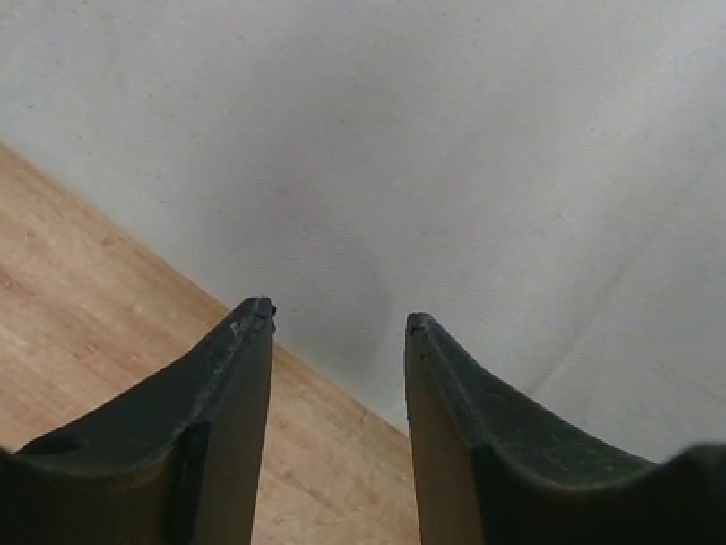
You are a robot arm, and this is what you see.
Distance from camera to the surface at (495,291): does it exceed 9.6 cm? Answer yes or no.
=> Yes
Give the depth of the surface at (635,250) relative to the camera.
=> 18 cm
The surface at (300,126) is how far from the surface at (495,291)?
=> 7 cm
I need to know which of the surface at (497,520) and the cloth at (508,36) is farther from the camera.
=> The cloth at (508,36)
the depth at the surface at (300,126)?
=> 17 cm
